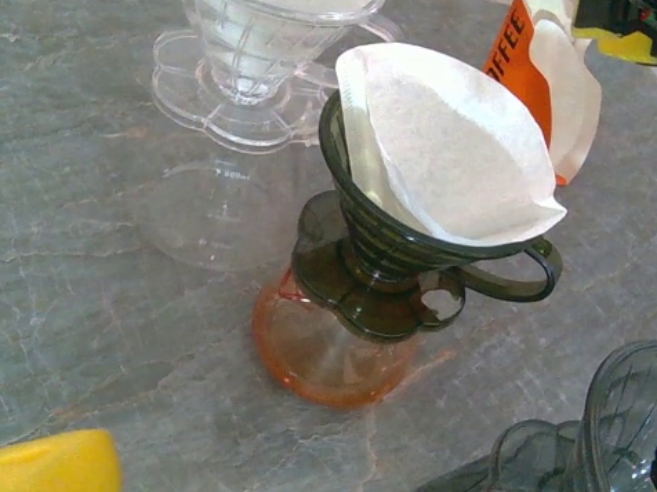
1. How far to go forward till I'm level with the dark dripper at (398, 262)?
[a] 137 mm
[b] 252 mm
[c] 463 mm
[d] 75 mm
[a] 137 mm
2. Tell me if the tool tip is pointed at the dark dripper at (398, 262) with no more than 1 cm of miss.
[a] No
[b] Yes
[a] No
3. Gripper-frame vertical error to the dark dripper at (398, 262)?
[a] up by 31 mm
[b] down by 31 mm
[b] down by 31 mm
